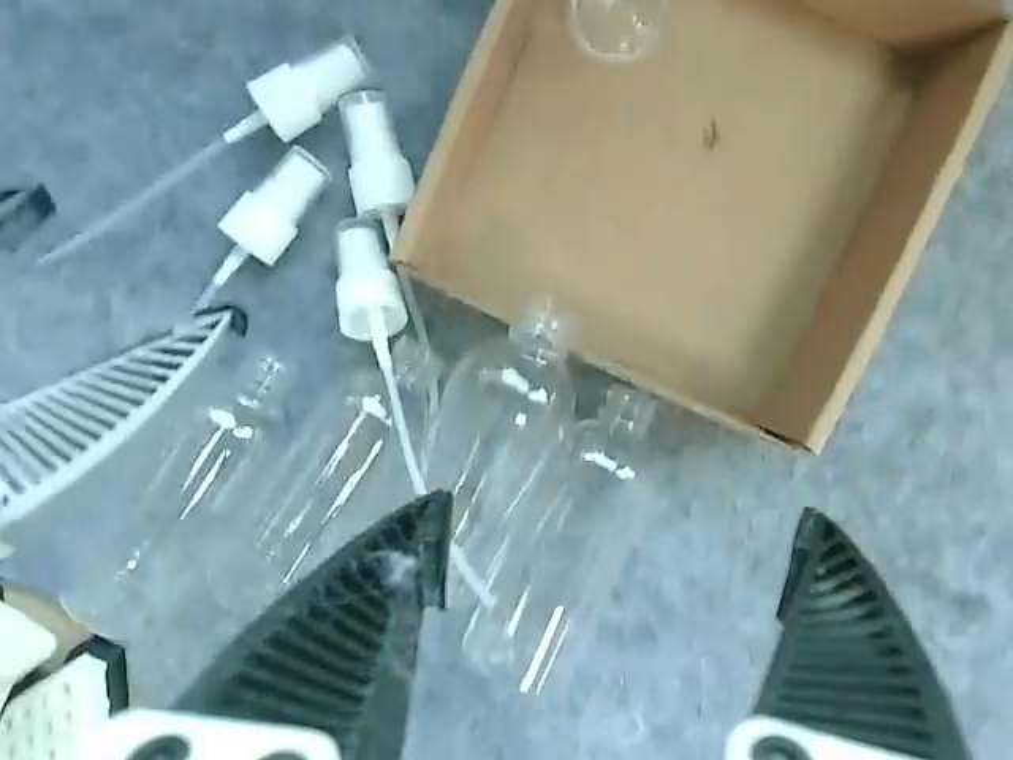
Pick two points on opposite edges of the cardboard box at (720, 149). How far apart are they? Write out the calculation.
True size ≈ 15.3 cm
Edge pixels: (479, 42), (927, 241)
Apparent size = √((927 - 479)² + (241 - 42)²) = 490 px
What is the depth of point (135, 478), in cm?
27.4
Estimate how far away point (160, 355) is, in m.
0.159
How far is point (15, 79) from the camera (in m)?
0.267
